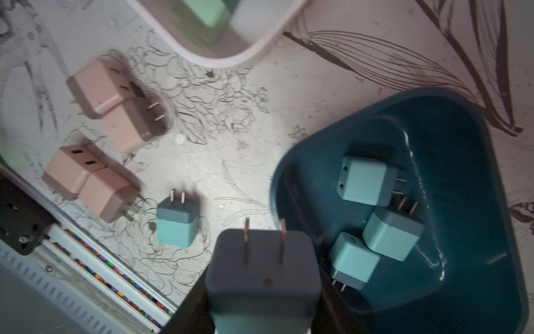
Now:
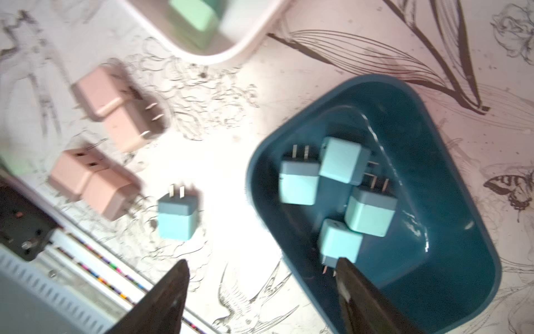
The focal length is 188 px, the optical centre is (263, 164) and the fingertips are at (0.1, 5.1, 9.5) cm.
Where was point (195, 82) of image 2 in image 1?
[201, 82]
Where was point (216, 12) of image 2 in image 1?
[227, 6]
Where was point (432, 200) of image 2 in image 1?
[459, 229]
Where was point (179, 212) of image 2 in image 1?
[178, 219]
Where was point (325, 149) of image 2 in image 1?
[347, 170]
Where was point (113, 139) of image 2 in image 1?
[111, 137]
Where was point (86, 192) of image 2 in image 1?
[83, 191]
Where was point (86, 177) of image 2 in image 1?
[84, 176]
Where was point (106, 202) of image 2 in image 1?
[103, 204]
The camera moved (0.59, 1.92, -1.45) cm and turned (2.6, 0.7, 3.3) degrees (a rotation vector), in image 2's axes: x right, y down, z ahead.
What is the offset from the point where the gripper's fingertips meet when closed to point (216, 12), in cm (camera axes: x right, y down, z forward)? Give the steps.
In image 1: (227, 6)
Lens distortion: small, but non-square pixels can throw off triangulation
Estimated depth: about 18.8 cm
Right of the camera: about -4.7 cm
Down from the camera: about -14.2 cm
From the fingertips = (right, down, depth) - fingertips = (-4.7, -14.2, 18.8) - (0.1, 5.1, 9.5) = (-4.8, -19.3, 9.3) cm
Would closing now pinch that exact spot? no
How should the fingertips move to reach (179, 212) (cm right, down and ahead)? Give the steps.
In image 1: (178, 219)
Lens distortion: small
Corrected for the turn = (178, 219) rotated by (-2.6, -0.7, -3.3) degrees = (178, 234)
Disparity in y = 234 - 212 = 22 px
Pixels from centre = 234 - 164 = 70 px
Depth = (focal length * move down - pixels from centre * move ahead) / disparity = (188 * 1.92 - 70 * (-1.45)) / 22 = (360.96 - (-101.5)) / 22 = 462.46 / 22 = 21.0 cm
Right of the camera: about -9.4 cm
Down from the camera: about 5.1 cm
From the fingertips = (right, down, depth) - fingertips = (-9.4, 5.1, 21.0) - (0.1, 5.1, 9.5) = (-9.5, 0.0, 11.5) cm
Would closing now pinch that exact spot? no
